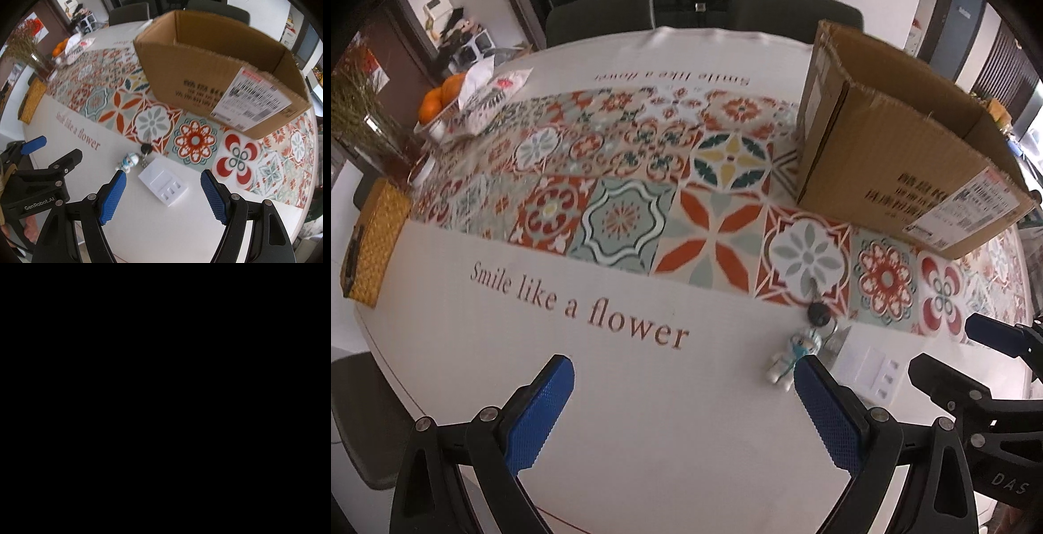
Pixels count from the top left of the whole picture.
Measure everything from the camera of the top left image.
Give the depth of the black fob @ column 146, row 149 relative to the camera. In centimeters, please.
The black fob @ column 146, row 149 appears at a camera distance of 22.8 cm.
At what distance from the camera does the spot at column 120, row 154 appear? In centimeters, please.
Relative to the camera, the spot at column 120, row 154 sits at a depth of 23.9 cm.
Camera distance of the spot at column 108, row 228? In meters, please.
The spot at column 108, row 228 lies at roughly 0.197 m from the camera.
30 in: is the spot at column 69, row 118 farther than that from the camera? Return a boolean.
False
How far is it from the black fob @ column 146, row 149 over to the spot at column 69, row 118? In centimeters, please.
distance from the black fob @ column 146, row 149 to the spot at column 69, row 118 is roughly 27.8 cm
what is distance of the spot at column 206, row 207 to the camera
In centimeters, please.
The depth of the spot at column 206, row 207 is 18.5 cm.
